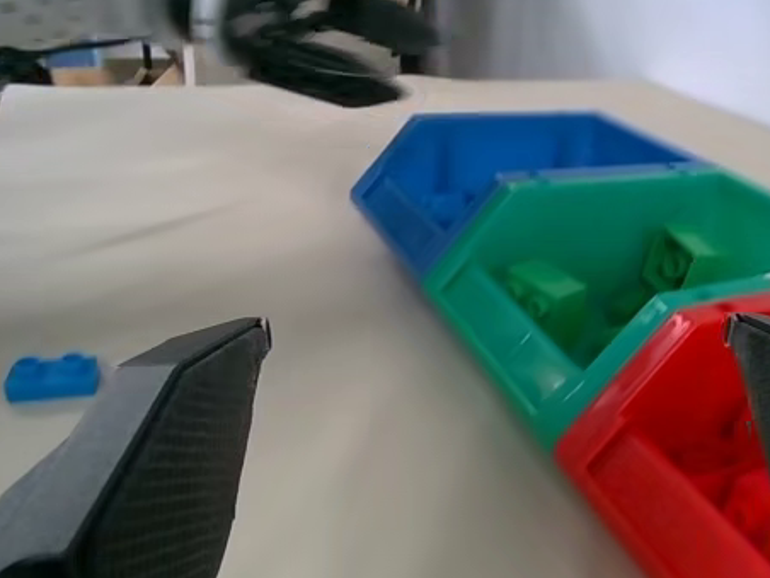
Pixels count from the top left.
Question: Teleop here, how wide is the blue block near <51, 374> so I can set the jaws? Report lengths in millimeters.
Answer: 17 mm.

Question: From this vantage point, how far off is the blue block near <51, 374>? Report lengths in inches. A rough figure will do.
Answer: 11 in.

